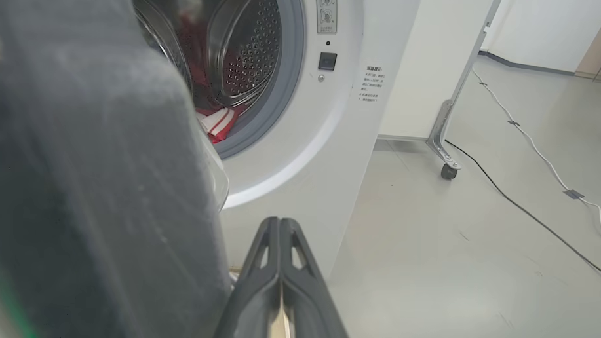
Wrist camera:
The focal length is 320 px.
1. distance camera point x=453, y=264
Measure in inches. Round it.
Approximately 32in.
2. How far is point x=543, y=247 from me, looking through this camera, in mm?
Approximately 935mm.
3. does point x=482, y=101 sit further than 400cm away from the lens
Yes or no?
No.
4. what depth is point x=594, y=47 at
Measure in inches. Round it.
Approximately 121in.
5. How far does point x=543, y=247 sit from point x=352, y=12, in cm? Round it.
Approximately 94cm.
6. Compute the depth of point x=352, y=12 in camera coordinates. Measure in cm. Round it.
Approximately 38cm.
